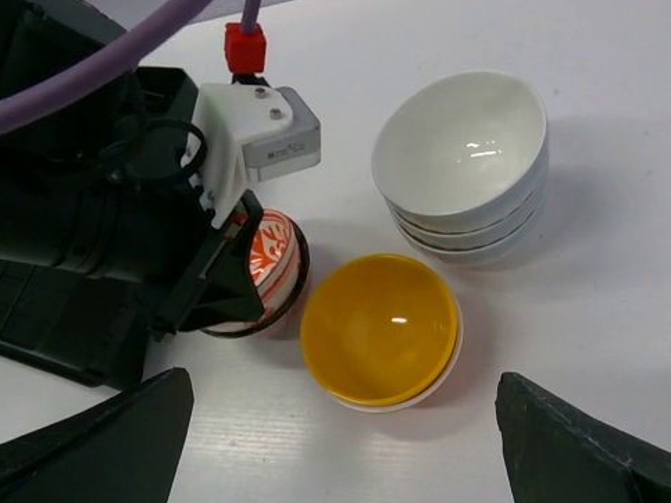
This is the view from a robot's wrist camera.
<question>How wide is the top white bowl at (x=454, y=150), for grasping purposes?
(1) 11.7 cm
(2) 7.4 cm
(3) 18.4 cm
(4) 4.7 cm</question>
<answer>(1) 11.7 cm</answer>
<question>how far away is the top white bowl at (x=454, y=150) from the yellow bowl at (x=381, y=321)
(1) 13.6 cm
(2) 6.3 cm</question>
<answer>(1) 13.6 cm</answer>
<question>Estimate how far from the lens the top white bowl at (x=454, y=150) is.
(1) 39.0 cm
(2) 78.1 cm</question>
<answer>(1) 39.0 cm</answer>
